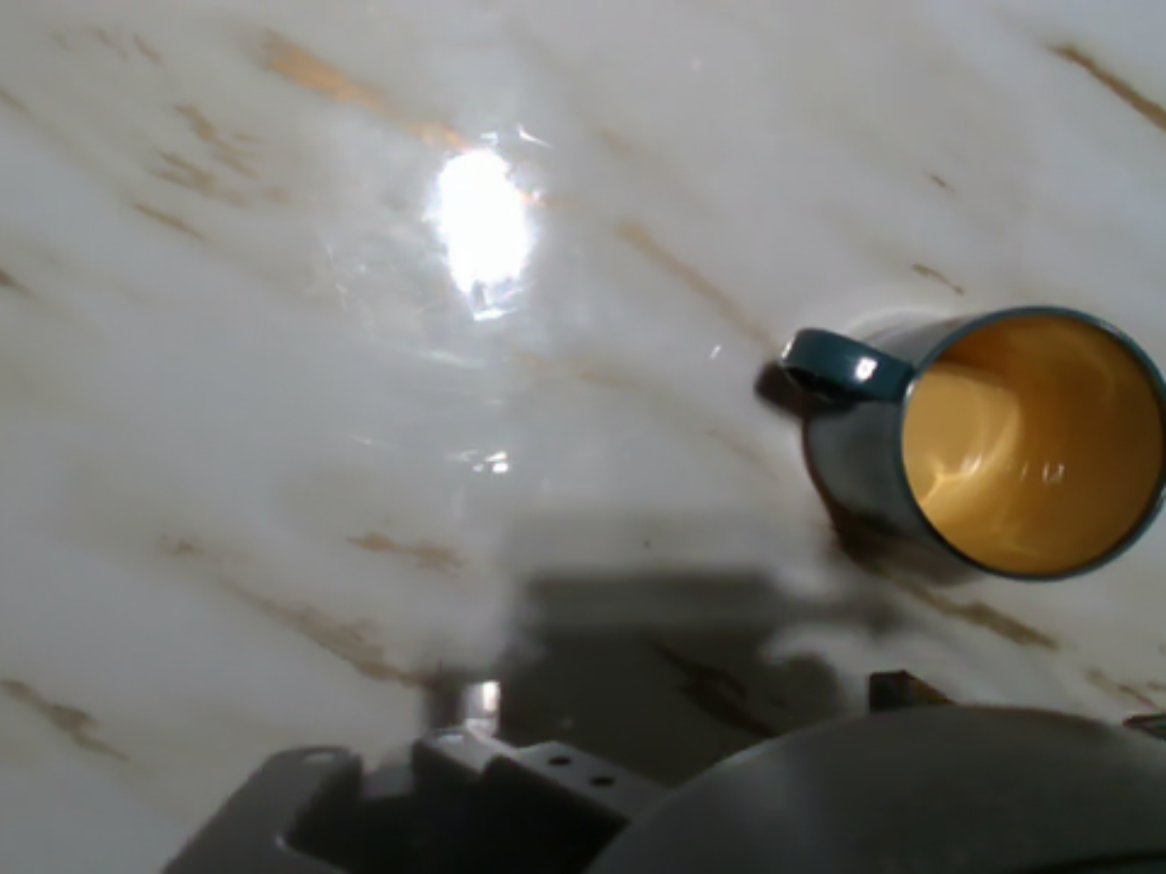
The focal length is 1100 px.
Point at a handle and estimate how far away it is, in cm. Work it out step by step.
Position in the image: (839, 367)
Endpoints: (786, 351), (904, 390)
Apparent size = sqrt((904 - 786)**2 + (390 - 351)**2) = 124 px
Real size ~ 4.0 cm
Depth = focal length * real size / apparent size = 1100 * 4.0 / 124 = 35.5 cm
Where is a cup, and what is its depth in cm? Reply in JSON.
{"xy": [992, 428], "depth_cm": 42.0}
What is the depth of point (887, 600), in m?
0.43
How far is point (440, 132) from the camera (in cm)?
41.7
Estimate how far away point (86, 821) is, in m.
0.43
